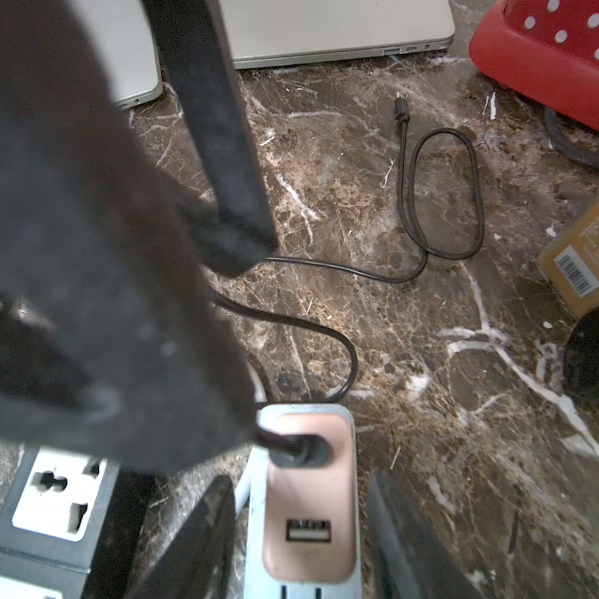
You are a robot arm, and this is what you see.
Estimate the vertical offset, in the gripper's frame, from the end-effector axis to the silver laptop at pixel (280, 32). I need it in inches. Up: 5.8in
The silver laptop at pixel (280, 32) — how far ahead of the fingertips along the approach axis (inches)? 11.0in
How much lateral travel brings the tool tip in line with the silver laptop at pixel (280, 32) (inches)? Left: 0.9in
